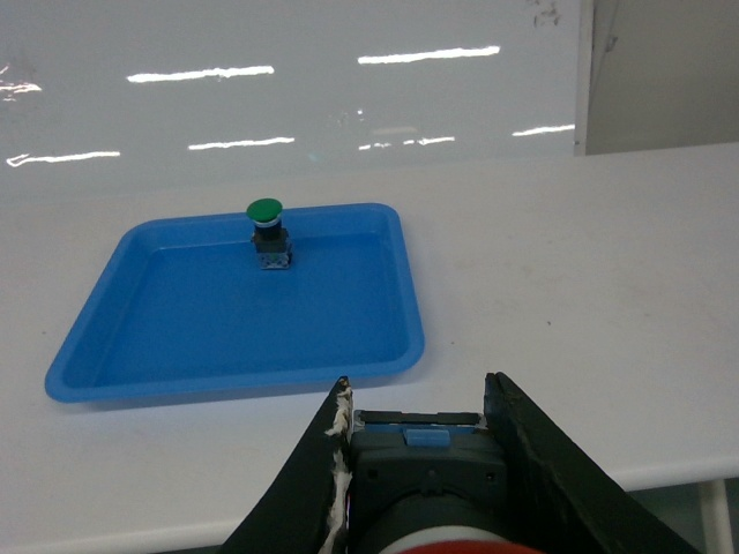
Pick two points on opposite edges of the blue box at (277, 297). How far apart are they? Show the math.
True size: about 33.2 cm
Endpoints: (77, 318), (413, 284)
Apparent size = sqrt((413 - 77)^2 + (318 - 284)^2) = 338 px
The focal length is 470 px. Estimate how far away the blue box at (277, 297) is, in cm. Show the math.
Distance from the camera = focal length * true size / apparent size = 470 * 33.2 / 338 = 46.2 cm
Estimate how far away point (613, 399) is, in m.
0.403
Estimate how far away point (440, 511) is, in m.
0.075
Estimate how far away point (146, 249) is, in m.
0.565
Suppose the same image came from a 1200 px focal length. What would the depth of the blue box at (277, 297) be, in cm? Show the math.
Distance from the camera = focal length * true size / apparent size = 1200 * 33.2 / 338 = 117.9 cm
